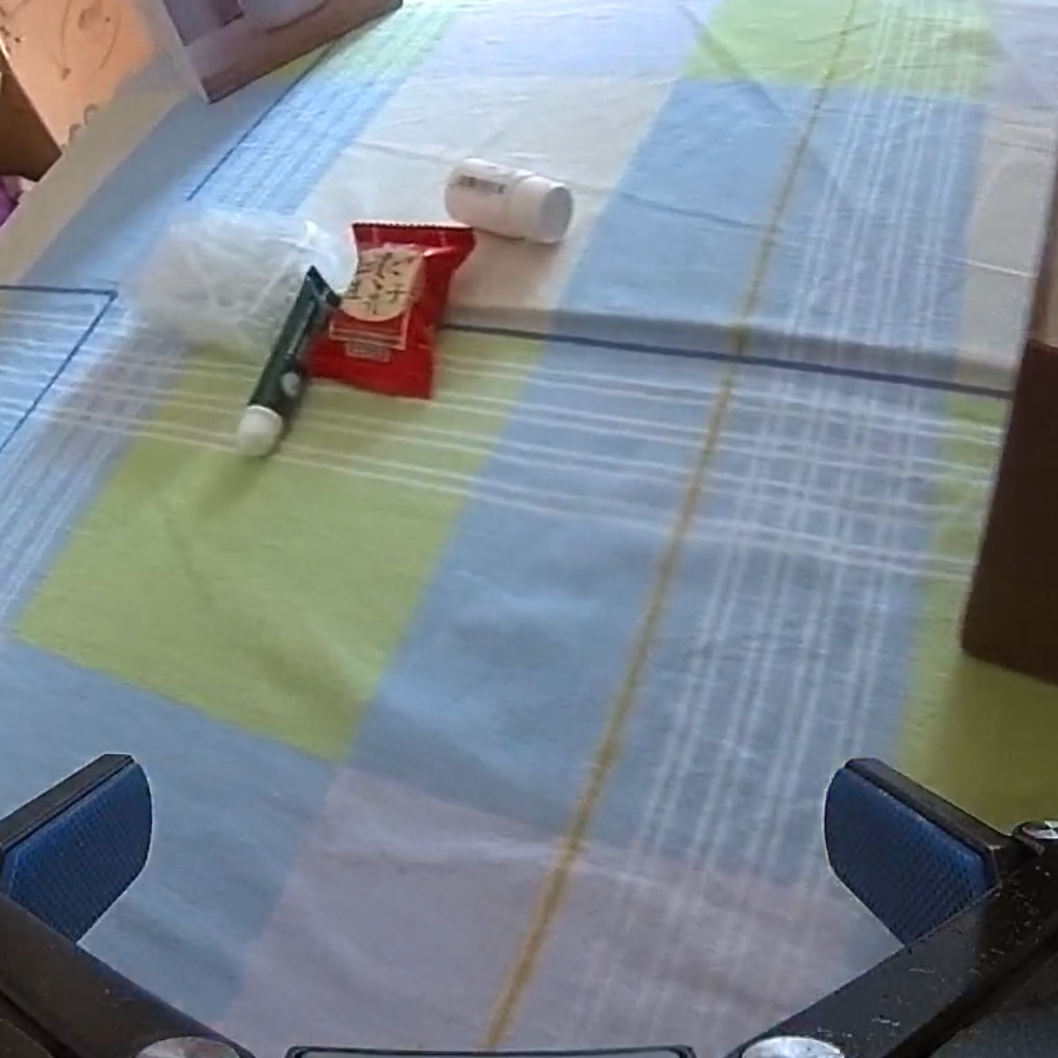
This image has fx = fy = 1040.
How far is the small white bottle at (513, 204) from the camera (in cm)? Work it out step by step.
Physical span ≈ 5.1 cm
Edges: (445, 187), (571, 219)
Span in the image = √((571 - 445)² + (219 - 187)²) = 130 px
Depth = focal length · physical span / span in the image = 1040 · 5.1 / 130 = 40.8 cm
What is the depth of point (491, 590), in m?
0.31
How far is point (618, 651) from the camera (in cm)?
28.5
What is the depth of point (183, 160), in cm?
50.9
